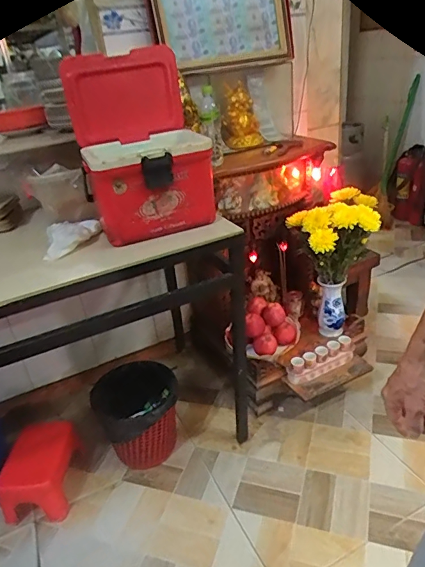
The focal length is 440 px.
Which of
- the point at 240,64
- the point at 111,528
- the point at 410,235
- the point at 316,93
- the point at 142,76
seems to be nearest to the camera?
the point at 142,76

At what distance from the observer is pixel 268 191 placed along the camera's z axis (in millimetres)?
1411

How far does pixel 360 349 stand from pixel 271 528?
0.70 m

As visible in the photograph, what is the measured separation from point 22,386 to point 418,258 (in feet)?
6.08

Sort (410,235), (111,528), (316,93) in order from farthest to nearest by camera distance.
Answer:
1. (410,235)
2. (316,93)
3. (111,528)

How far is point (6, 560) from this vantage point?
1.14 m

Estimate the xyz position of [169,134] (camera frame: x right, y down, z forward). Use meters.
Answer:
(-0.108, -0.371, 1.105)

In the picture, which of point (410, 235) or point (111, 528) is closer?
point (111, 528)

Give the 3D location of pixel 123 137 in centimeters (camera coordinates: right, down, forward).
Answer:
(-21.8, -35.7, 108.2)

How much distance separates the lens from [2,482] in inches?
47.46

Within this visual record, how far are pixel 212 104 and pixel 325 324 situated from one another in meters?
0.80

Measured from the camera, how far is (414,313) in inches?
73.31

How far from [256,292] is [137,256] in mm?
766

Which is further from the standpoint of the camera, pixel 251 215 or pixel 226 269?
pixel 251 215

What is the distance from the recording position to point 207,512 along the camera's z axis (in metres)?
1.17

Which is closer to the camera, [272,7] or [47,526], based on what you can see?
[47,526]

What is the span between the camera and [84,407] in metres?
1.60

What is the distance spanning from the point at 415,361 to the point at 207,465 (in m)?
0.92

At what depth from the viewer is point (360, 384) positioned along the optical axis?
150.4cm

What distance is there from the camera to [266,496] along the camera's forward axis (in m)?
1.20

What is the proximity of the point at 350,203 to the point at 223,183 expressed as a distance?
0.40 meters

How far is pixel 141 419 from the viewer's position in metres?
1.23

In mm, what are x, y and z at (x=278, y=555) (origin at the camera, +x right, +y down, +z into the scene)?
(158, 655, 1070)
